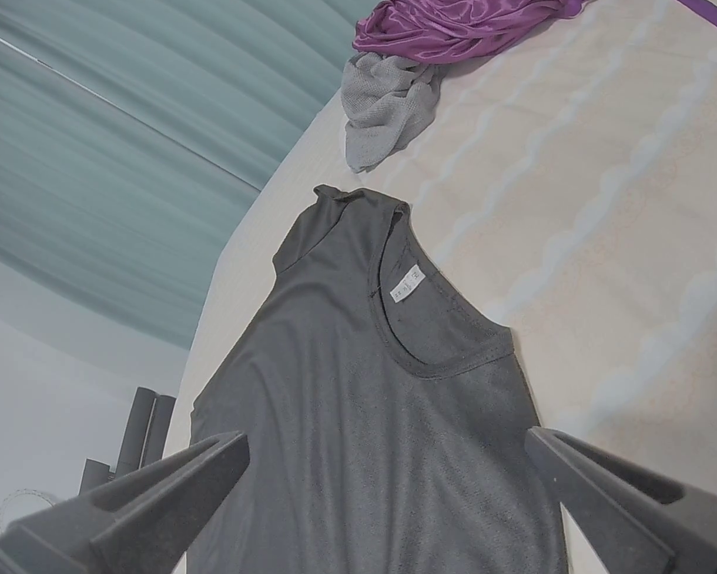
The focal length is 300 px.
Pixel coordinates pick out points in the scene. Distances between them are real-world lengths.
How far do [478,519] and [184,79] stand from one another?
1880 mm

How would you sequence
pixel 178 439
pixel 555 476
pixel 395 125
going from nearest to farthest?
1. pixel 555 476
2. pixel 395 125
3. pixel 178 439

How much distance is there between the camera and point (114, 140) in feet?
4.539

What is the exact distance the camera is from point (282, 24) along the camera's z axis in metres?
1.162

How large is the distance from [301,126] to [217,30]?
65.6cm

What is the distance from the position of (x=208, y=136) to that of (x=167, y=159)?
291 mm

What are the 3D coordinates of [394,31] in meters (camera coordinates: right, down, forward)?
(0.041, -0.331, 0.322)

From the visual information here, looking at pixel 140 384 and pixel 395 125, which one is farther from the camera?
pixel 140 384

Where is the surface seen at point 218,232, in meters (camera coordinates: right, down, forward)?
(-0.904, -0.346, 1.865)

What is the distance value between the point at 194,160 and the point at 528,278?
6.105 feet

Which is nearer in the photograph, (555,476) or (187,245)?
(555,476)

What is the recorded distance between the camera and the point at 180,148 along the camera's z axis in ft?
4.877

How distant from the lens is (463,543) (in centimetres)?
11.6

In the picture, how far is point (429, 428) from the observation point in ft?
0.539

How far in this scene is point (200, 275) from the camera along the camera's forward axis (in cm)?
208.7

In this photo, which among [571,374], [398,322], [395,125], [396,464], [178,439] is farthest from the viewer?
[178,439]

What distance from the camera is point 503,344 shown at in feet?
0.506

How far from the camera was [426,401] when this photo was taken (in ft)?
0.575

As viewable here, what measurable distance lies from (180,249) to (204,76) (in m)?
1.123

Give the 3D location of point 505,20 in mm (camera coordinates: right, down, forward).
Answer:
(152, -284, 237)

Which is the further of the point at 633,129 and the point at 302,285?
the point at 302,285

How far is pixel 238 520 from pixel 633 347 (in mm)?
390

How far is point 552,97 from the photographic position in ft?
0.641
